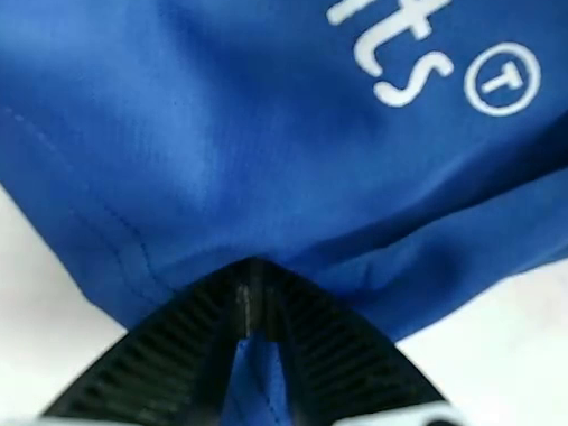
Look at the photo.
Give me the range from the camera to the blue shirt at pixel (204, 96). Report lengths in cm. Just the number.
10.1
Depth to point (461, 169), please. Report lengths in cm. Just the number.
11.5
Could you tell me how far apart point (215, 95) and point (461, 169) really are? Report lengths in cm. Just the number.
5.7
